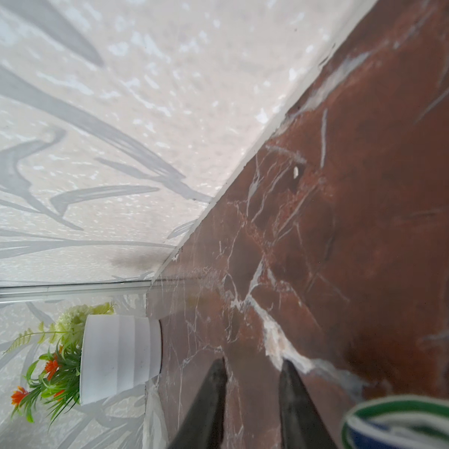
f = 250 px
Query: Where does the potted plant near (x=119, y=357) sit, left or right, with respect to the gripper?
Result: Left, as far as I can tell.
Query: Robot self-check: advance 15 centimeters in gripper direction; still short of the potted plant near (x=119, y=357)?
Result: Yes.
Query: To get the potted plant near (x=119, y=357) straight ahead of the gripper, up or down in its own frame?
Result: It's down in the gripper's frame.
